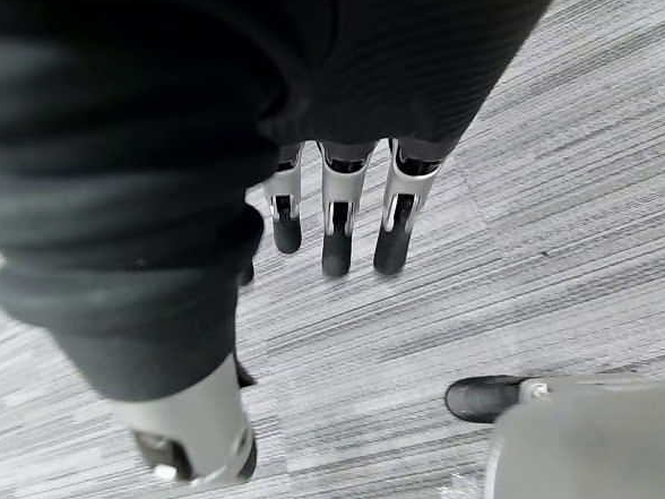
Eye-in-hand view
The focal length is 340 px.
Q1. Roughly how far is pixel <7, 323> from pixel <206, 416> in the actual scene? No need to be exact.
A1. Roughly 153cm.

Q2. Which one's nearer, pixel <7, 323> or pixel <278, 484>?
A2. Should be pixel <278, 484>.

Q3. Could you estimate how far pixel <424, 389> is from the camera? No need to be exact.
A3. Somewhere near 56cm.

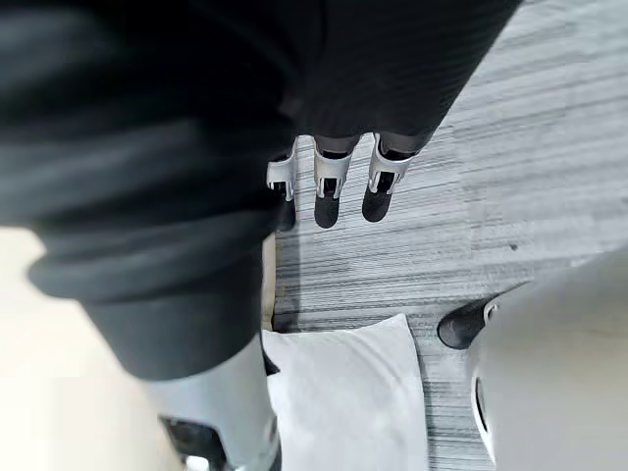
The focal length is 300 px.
Q4. Roughly how far is pixel <563, 162> from pixel <68, 270> in the actual scene? No need to be exact.
A4. Roughly 67cm.

Q5. Which one's nearer, pixel <68, 270> or pixel <420, 348>?
A5. Should be pixel <68, 270>.

Q6. Could you estimate how far pixel <563, 162> is from the camera? No need to be exact.
A6. Somewhere near 49cm.

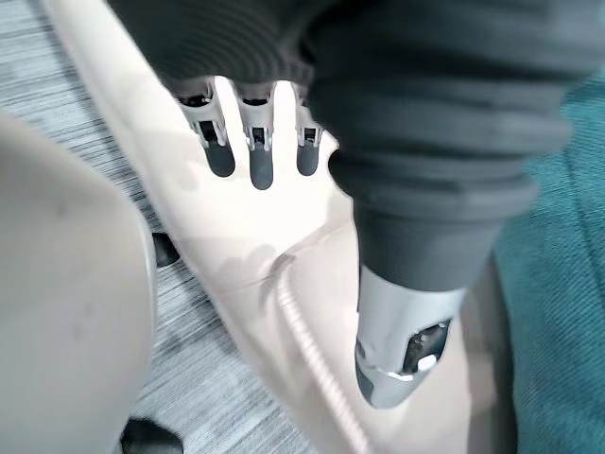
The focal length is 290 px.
Q7. Roughly how far is pixel <257, 45> from pixel <192, 50> in the actual scene? No need to be exact.
A7. Roughly 2cm.

Q8. Which one's nearer, pixel <237, 413> or pixel <192, 50>?
A8. Should be pixel <192, 50>.

Q9. Could you estimate how far pixel <259, 138> is from the camera? No need to be exact.
A9. Somewhere near 15cm.

